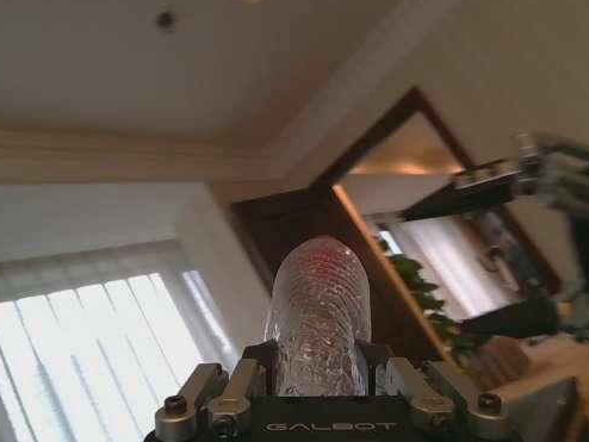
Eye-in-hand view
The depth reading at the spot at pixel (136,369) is 8.5 ft.
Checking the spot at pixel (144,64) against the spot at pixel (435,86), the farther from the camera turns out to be the spot at pixel (435,86).
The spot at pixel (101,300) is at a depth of 8.9 ft.
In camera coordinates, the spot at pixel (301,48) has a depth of 7.9 ft.
